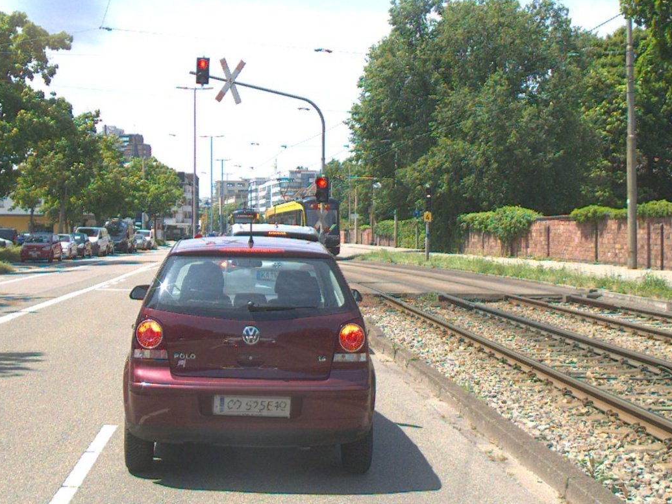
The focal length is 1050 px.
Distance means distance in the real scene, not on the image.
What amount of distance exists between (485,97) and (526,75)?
20.5 feet

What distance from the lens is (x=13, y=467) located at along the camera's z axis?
6609 mm

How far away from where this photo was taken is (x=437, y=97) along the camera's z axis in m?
72.4

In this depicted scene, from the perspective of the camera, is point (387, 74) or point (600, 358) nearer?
point (600, 358)

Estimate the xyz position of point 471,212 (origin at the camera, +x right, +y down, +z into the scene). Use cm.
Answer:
(927, -264, 7287)

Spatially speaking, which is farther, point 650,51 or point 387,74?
point 387,74

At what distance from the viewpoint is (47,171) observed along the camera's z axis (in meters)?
63.4

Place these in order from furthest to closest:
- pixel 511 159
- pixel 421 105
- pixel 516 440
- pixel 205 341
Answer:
pixel 421 105
pixel 511 159
pixel 516 440
pixel 205 341

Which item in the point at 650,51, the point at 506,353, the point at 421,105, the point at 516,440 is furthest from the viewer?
the point at 421,105

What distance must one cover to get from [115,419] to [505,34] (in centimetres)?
6622

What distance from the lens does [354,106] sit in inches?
3038

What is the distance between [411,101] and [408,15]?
6.01 metres

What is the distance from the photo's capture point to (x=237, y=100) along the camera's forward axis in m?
31.1

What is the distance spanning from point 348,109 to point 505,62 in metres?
12.1

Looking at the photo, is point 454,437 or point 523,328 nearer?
point 454,437

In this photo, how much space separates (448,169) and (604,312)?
161 ft

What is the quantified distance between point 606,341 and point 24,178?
168 ft

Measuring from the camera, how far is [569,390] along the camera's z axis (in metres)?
10.7

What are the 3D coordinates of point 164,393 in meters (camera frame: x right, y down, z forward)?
(-1.05, 0.83, 6.37)

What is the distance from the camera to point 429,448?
7.74 metres

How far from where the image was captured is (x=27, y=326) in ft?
53.7

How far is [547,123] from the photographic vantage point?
6951 centimetres

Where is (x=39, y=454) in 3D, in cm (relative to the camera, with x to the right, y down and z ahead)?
(-197, 129, 689)
